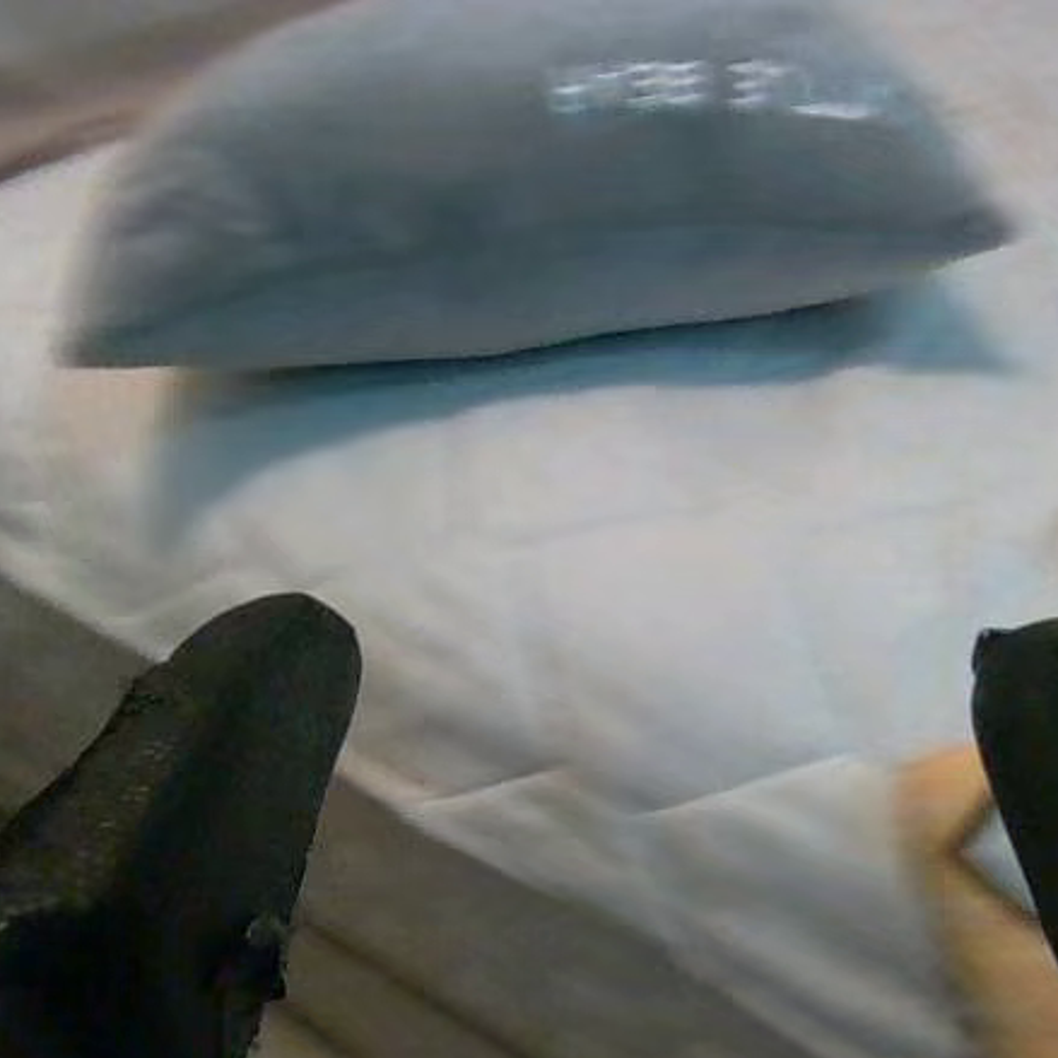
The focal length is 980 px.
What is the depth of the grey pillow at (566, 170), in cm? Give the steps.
True size: about 34.5 cm
Edges: (112, 196), (959, 149)
Size in pixels = sqrt((959 - 112)^2 + (196 - 149)^2) = 848 px
Distance = focal length * true size / size in pixels = 980 * 34.5 / 848 = 39.9 cm
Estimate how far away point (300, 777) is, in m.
0.087
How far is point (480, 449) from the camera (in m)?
0.433
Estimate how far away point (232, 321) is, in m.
0.404
